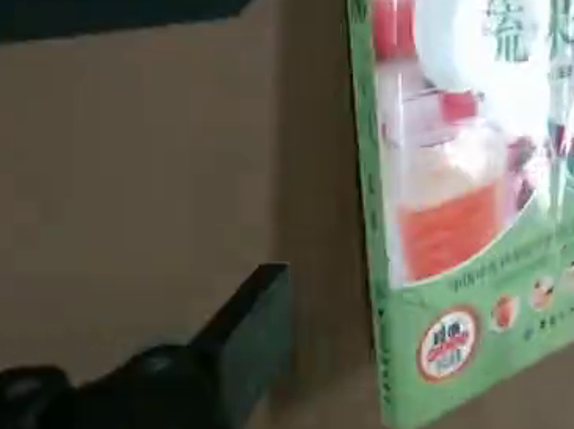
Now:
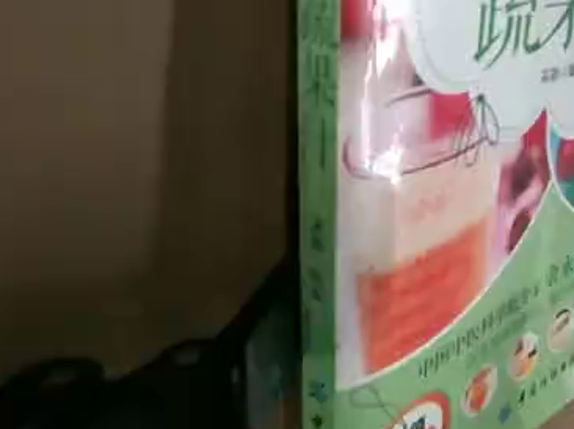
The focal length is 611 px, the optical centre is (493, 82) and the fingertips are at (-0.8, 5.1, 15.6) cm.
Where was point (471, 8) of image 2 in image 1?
[466, 34]
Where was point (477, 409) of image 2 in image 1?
[503, 326]
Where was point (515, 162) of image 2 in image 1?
[517, 142]
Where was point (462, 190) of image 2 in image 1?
[473, 160]
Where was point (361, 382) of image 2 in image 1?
[407, 286]
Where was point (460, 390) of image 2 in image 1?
[487, 308]
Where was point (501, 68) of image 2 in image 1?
[495, 73]
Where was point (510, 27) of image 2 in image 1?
[500, 45]
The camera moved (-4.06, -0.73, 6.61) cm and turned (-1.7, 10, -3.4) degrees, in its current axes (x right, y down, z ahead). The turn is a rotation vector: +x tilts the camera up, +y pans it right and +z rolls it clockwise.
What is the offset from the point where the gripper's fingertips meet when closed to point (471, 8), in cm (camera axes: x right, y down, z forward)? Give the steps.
Same point in image 1: (466, 34)
Lens distortion: small
With the camera's turn undone = (466, 34) rotated by (1.7, -10, 3.4) degrees = (361, 10)
Shift in x = 361 - 471 = -110 px
Pixels from centre = 361 - 493 = -132 px
Depth = (focal length * move right - pixels from centre * move ahead) / shift = (611 * (-4.06) - (-132) * 6.61) / (-110) = (-2480.66 - (-872.52)) / (-110) = -1608.14 / (-110) = 14.6 cm
Right of the camera = (x - centre x) * depth / focal length = (471 - 493) * 14.6 / 611 = -0.5 cm
Down from the camera = (y - centre y) * depth / focal length = (8 - 82) * 14.6 / 611 = -1.8 cm
From the fingertips = (right, down, depth) - fingertips = (-0.5, -1.8, 14.6) - (-0.8, 5.1, 15.6) = (0.3, -6.9, -1.0) cm
Between the fingers? no
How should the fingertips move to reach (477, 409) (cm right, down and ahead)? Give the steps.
Same point in image 1: (503, 326)
Lens distortion: small
With the camera's turn undone = (503, 326) rotated by (1.7, -10, 3.4) degrees = (382, 306)
Shift in y = 306 - 409 = -103 px
Pixels from centre = 306 - 82 = 224 px
Depth = (focal length * move down - pixels from centre * move ahead) / shift = (611 * (-0.73) - 224 * 6.61) / (-103) = (-446.03 - 1480.64) / (-103) = -1926.67 / (-103) = 18.7 cm
Right of the camera = (x - centre x) * depth / focal length = (477 - 493) * 18.7 / 611 = -0.5 cm
Down from the camera = (y - centre y) * depth / focal length = (409 - 82) * 18.7 / 611 = 10.0 cm
From the fingertips = (right, down, depth) - fingertips = (-0.5, 10.0, 18.7) - (-0.8, 5.1, 15.6) = (0.3, 4.9, 3.1) cm
Between the fingers? no
